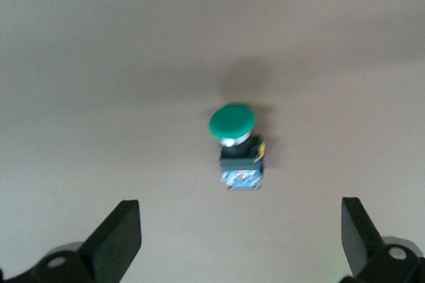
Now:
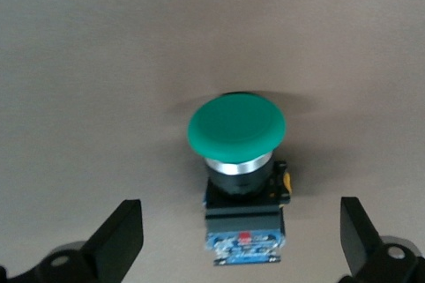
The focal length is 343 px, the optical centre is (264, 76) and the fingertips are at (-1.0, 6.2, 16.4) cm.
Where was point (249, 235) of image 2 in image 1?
[243, 174]
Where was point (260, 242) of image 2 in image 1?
[249, 178]
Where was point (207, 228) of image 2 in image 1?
[221, 170]
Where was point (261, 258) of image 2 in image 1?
[250, 187]
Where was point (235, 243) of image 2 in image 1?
[236, 178]
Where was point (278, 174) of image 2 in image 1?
[256, 144]
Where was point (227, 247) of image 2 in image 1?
[232, 180]
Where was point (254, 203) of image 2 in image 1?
[244, 157]
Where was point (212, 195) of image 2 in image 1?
[224, 154]
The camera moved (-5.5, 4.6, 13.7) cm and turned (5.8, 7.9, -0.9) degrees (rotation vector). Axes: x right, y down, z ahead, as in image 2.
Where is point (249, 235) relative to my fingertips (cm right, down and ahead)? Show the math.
Match in image 1: (243, 174)
Lens distortion: small
Corrected for the turn = (243, 174) rotated by (-5.8, -7.9, 0.9) degrees = (191, 214)
Disparity in x = 191 - 249 = -58 px
Pixels from centre = 191 - 264 = -73 px
Depth = (focal length · move right - pixels from centre · move ahead) / disparity = (343 · (-5.5) - (-73) · 13.7) / (-58) = (-1886.5 - (-1000.1)) / (-58) = -886.4 / (-58) = 15.3 cm
Right of the camera = (x - centre x) · depth / focal length = (249 - 264) · 15.3 / 343 = -0.7 cm
Down from the camera = (y - centre y) · depth / focal length = (235 - 76) · 15.3 / 343 = 7.1 cm
From the fingertips = (right, down, depth) - fingertips = (-0.7, 7.1, 15.3) - (-1.0, 6.2, 16.4) = (0.3, 0.9, -1.1) cm
Would closing now pinch that exact spot? yes
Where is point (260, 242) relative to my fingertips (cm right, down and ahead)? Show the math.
Match in image 1: (249, 178)
Lens distortion: small
Corrected for the turn = (249, 178) rotated by (-5.8, -7.9, 0.9) degrees = (198, 219)
Disparity in x = 198 - 260 = -62 px
Pixels from centre = 198 - 264 = -66 px
Depth = (focal length · move right - pixels from centre · move ahead) / disparity = (343 · (-5.5) - (-66) · 13.7) / (-62) = (-1886.5 - (-904.2)) / (-62) = -982.3 / (-62) = 15.8 cm
Right of the camera = (x - centre x) · depth / focal length = (260 - 264) · 15.8 / 343 = -0.2 cm
Down from the camera = (y - centre y) · depth / focal length = (242 - 76) · 15.8 / 343 = 7.6 cm
From the fingertips = (right, down, depth) - fingertips = (-0.2, 7.6, 15.8) - (-1.0, 6.2, 16.4) = (0.8, 1.4, -0.6) cm
Would closing now pinch that exact spot? maybe
